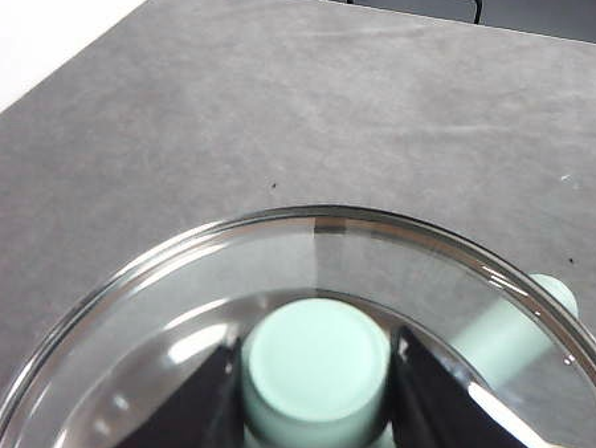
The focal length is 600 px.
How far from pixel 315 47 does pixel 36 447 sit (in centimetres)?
61.4

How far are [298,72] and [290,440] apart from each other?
58.7 cm

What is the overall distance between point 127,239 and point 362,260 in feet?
1.068

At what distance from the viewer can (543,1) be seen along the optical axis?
2.626m

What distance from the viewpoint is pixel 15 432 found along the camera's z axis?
5.95 inches

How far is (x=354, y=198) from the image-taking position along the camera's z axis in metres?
0.509

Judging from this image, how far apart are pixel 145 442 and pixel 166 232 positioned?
40.4cm

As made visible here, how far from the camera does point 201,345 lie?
0.173m

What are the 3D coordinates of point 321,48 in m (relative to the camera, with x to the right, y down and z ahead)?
(0.027, -0.206, 0.698)

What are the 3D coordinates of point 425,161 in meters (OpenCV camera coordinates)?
(0.117, -0.058, 0.545)

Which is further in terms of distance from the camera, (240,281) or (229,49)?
(229,49)

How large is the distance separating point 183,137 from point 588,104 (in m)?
0.411

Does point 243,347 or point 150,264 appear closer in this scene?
point 243,347

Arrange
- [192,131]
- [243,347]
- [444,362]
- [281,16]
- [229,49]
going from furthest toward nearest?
1. [281,16]
2. [229,49]
3. [192,131]
4. [444,362]
5. [243,347]

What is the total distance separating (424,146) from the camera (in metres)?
0.560

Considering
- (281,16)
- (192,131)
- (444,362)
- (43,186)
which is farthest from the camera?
(281,16)

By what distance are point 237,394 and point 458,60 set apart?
25.10 inches

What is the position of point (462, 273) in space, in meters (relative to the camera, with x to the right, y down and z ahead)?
(0.049, 0.015, 0.176)

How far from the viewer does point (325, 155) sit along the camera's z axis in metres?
0.551

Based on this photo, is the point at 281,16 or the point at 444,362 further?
the point at 281,16

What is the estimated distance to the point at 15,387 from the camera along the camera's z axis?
0.510 ft

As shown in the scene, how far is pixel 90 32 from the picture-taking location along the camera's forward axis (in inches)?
27.35

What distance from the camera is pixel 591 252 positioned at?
46.0 cm
